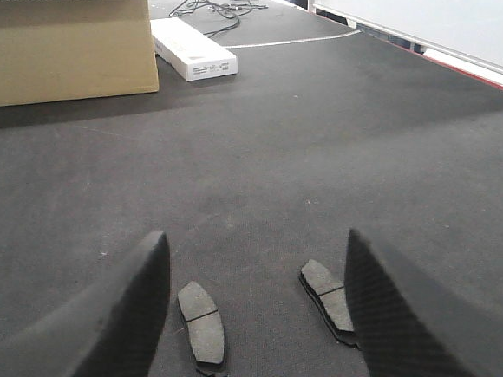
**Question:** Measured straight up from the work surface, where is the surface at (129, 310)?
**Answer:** 286 millimetres.

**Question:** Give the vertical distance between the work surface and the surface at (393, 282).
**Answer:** 289 millimetres.

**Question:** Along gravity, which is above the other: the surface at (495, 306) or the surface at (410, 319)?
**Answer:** The surface at (410, 319).

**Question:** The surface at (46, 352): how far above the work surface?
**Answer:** 294 millimetres.

